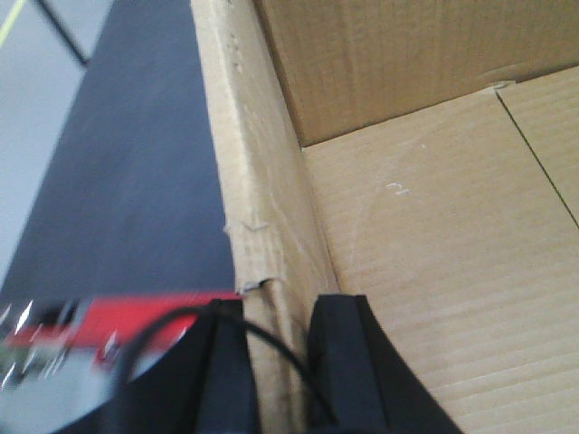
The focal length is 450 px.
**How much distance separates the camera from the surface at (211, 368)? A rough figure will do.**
8 centimeters

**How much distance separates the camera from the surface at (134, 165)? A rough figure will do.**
66 centimeters

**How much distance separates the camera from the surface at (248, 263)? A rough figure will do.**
10 centimeters

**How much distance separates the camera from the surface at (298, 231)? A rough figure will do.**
15 centimeters

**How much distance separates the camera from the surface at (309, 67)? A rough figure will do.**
29 centimeters

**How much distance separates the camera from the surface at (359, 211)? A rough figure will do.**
31 centimeters

